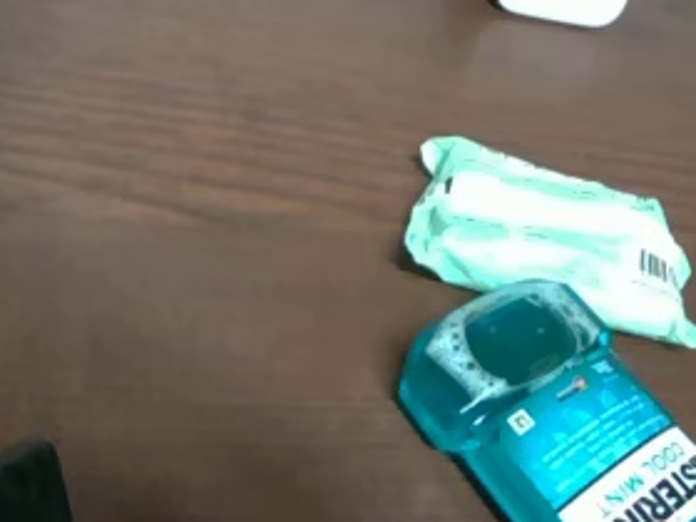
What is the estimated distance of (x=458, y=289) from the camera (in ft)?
1.037

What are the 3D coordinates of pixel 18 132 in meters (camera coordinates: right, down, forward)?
(-0.126, -0.050, 0.325)

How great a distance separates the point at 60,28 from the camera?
37.3 centimetres

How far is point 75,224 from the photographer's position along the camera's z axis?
300mm

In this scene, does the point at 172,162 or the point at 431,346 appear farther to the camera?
the point at 172,162

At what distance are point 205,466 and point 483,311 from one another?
0.099 m

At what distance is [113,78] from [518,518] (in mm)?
247

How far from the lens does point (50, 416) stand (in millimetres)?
250

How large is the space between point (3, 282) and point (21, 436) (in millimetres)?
58

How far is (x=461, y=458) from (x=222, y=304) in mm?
97

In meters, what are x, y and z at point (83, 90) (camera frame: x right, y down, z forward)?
(-0.110, -0.072, 0.349)

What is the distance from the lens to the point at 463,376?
25.1cm

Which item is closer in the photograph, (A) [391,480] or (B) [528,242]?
(A) [391,480]

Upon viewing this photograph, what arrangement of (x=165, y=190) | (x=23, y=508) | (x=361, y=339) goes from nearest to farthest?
(x=23, y=508) → (x=361, y=339) → (x=165, y=190)

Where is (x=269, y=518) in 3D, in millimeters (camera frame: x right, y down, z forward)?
(-22, 73, 242)

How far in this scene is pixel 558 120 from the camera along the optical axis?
0.409m

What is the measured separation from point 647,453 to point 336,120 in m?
0.203

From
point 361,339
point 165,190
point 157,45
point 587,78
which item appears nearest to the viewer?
point 361,339

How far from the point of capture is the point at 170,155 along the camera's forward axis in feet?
1.094

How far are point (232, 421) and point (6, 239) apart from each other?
0.103 m

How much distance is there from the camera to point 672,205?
1.254 feet

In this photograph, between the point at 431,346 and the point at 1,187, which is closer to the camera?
the point at 431,346

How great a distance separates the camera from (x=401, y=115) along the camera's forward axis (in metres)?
0.384
